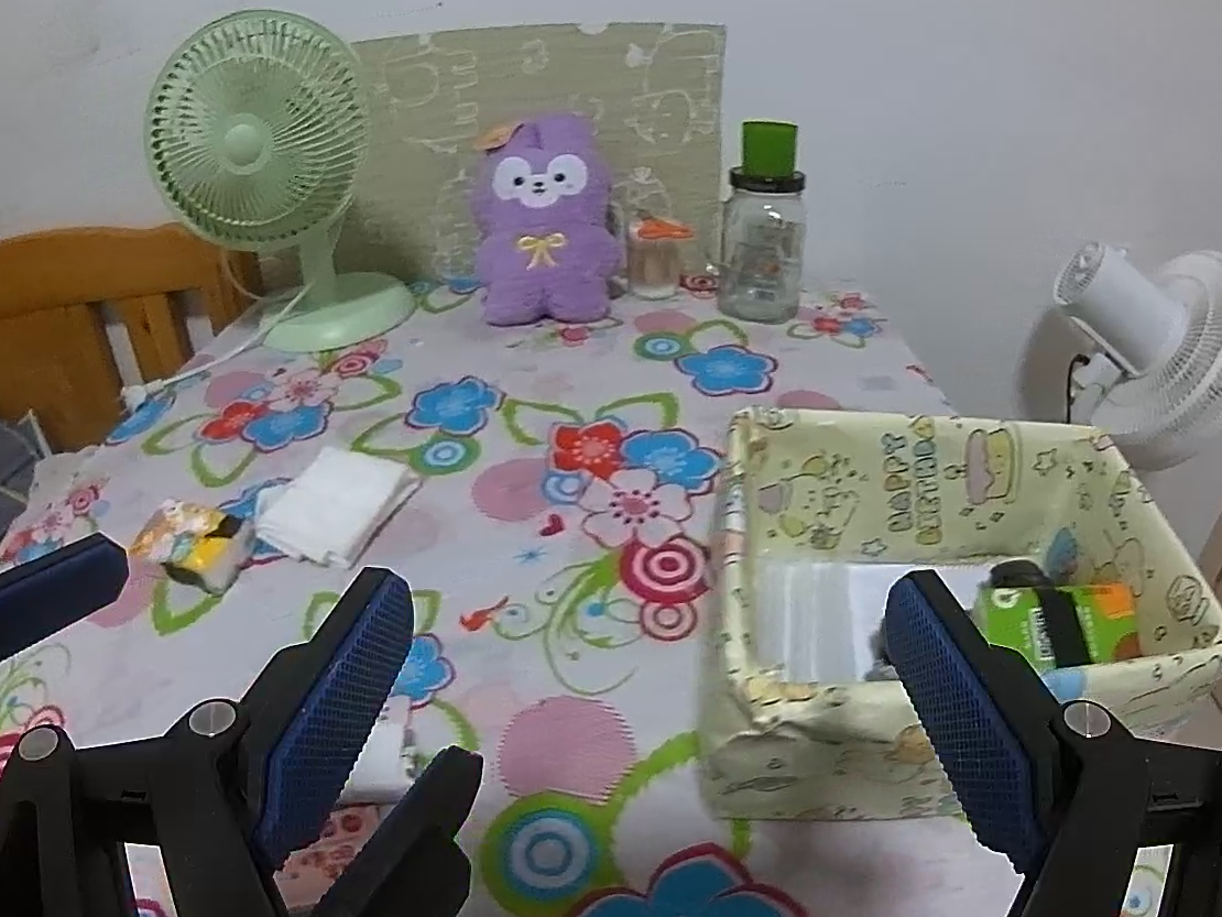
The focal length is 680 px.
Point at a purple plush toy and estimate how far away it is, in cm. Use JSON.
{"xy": [545, 259], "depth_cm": 61.9}
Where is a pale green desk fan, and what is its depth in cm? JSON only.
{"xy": [258, 116], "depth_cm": 45.4}
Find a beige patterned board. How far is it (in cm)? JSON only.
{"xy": [643, 85], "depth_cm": 67.4}
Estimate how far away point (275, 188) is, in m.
0.49
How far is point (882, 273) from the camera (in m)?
0.78
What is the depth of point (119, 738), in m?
0.23
